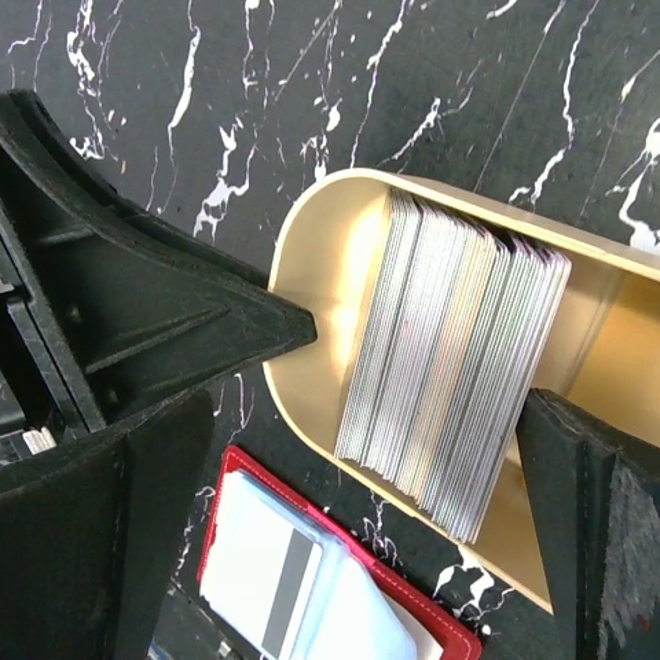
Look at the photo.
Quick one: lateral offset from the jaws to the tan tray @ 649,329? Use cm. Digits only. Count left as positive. -8.9
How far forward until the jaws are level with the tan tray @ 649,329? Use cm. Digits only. 2.5
